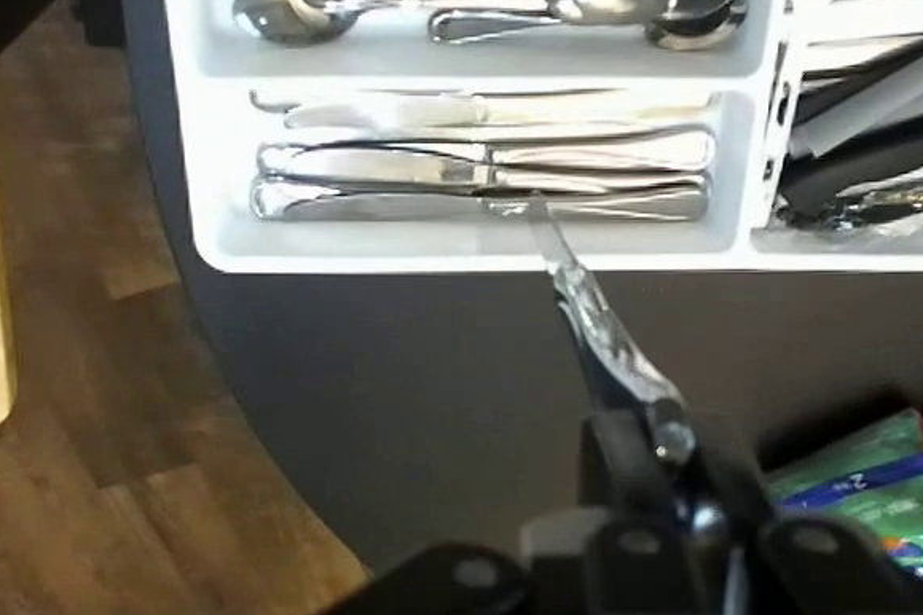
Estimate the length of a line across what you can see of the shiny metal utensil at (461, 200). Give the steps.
Physical span ~ 23.9 cm
Endpoints: (252, 201), (706, 199)
Span in the image = sqrt((706 - 252)**2 + (201 - 199)**2) = 454 px
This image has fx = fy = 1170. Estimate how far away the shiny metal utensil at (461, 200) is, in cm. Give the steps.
Distance from the camera = focal length * physical span / span in the image = 1170 * 23.9 / 454 = 61.6 cm
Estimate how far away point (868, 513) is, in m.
0.666
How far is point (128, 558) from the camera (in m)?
1.753
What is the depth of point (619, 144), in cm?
60.3
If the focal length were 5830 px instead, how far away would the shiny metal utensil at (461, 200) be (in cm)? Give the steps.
Distance from the camera = focal length * physical span / span in the image = 5830 * 23.9 / 454 = 306.9 cm
